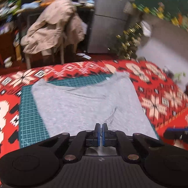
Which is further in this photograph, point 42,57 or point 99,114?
point 42,57

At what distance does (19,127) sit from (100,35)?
58.83 inches

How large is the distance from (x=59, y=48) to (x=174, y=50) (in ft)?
3.695

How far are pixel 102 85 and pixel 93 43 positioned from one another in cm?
134.7

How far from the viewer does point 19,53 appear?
120.1cm

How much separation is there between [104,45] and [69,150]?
1628 mm

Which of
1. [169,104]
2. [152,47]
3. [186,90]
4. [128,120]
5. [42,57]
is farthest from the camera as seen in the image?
[42,57]

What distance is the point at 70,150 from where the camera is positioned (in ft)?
0.218

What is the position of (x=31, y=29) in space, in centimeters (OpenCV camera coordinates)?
(-57.8, -59.4, 73.5)

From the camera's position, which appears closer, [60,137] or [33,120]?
[60,137]

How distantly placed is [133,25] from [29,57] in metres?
1.274

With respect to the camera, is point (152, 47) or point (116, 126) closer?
point (116, 126)

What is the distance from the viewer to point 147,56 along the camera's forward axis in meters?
1.212

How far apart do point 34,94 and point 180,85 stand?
1184 mm

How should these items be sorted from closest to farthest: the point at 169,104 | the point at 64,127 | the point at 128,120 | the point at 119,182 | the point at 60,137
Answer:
the point at 119,182 → the point at 60,137 → the point at 64,127 → the point at 128,120 → the point at 169,104

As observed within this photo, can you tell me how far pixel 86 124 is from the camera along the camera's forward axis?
7.70 inches

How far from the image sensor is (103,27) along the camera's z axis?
1.269 metres

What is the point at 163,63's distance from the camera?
39.56 inches

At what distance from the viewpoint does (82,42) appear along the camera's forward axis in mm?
1486

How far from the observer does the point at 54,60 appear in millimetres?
1342

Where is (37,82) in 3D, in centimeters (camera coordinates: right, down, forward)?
(-14.6, -3.0, 24.8)

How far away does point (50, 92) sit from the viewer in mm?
234

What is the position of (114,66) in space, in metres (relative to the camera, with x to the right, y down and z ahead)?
(0.081, -0.110, 0.410)
